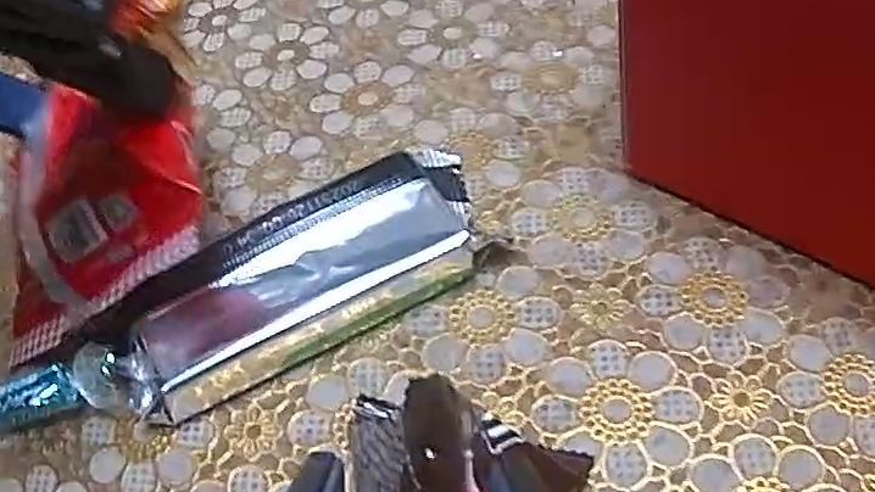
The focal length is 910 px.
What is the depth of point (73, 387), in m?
0.25
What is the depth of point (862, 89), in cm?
18.9
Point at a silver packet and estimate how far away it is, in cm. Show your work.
Position in the image: (373, 244)
Edge pixels: (254, 221), (320, 352)
Apparent span = √((320 − 254)² + (352 − 221)²) = 147 px
Physical span ≈ 4.4 cm
Distance from the camera = focal length × physical span / apparent span = 910 × 4.4 / 147 = 27.2 cm
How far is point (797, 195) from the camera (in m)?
0.23
